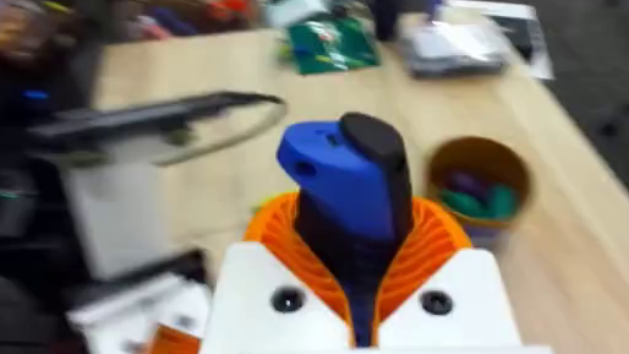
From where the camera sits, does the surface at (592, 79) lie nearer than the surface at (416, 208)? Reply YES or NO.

NO

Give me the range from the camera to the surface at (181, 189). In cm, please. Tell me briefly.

Depth: 66.1 cm.

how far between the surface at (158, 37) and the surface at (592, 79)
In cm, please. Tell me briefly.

Approximately 207.5 cm.

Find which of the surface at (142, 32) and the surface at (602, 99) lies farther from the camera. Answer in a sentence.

That's the surface at (602, 99).

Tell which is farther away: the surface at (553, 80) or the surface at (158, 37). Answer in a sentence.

The surface at (553, 80) is further.

